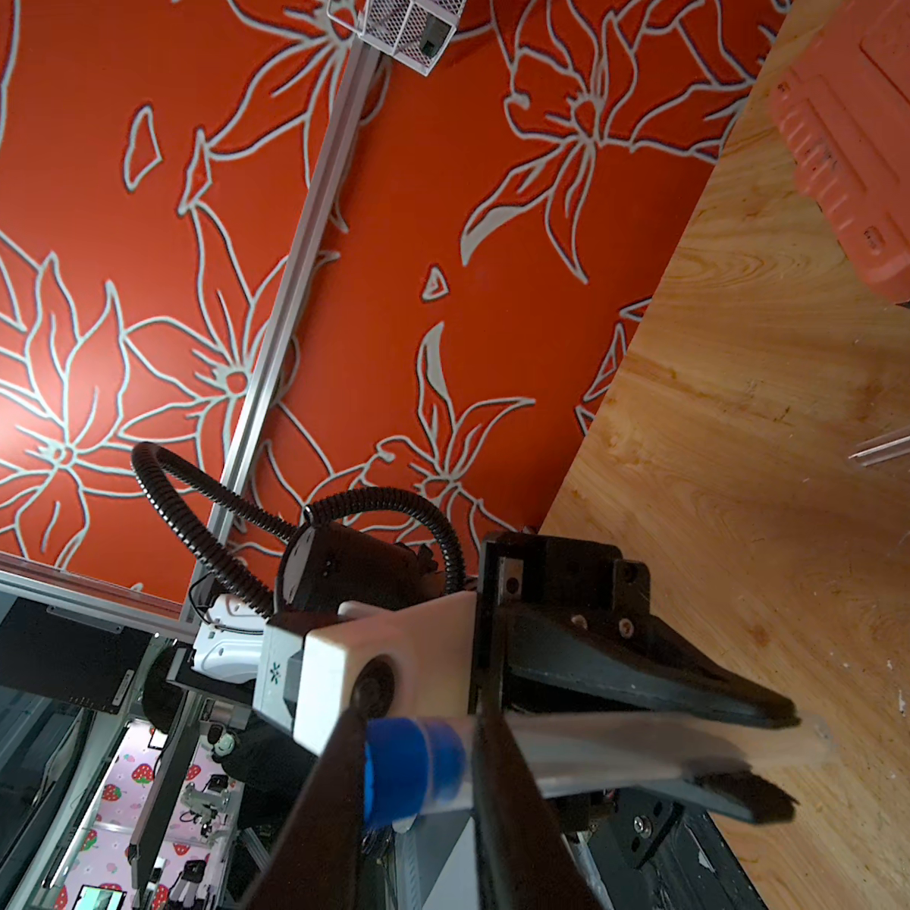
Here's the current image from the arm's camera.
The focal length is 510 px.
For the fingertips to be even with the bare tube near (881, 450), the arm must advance 22.3cm.
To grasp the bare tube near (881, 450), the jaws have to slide right.
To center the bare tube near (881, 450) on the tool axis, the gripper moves 28.4cm right and 5.8cm down.
